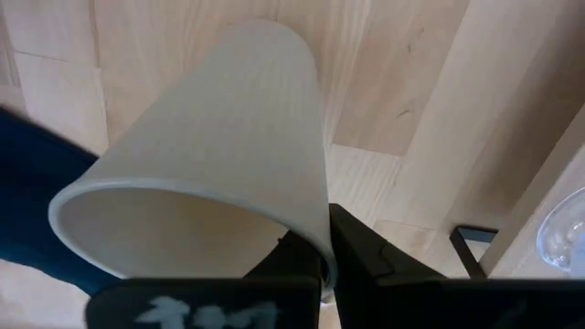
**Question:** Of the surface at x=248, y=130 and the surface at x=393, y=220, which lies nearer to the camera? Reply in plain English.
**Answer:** the surface at x=248, y=130

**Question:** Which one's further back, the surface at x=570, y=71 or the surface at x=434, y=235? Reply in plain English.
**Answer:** The surface at x=434, y=235 is the farther one.

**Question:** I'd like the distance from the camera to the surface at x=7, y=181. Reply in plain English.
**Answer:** Approximately 0.180 m.

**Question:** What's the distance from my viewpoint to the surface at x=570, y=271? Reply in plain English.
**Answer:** Maybe 0.171 m.

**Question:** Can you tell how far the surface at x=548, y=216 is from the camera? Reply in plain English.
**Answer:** The depth is 0.156 m.

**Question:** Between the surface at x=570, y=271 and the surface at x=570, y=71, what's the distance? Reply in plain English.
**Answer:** I'd say 0.115 m.

